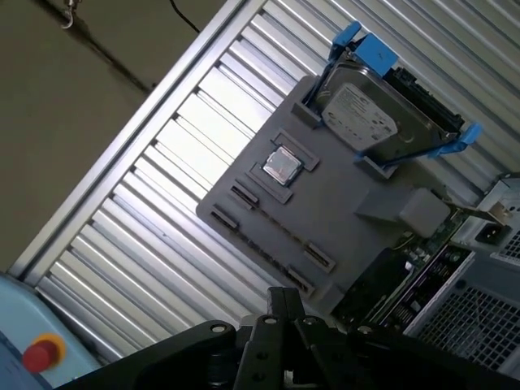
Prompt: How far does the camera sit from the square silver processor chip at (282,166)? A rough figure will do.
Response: 14 inches

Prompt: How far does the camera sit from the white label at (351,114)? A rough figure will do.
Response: 11 inches

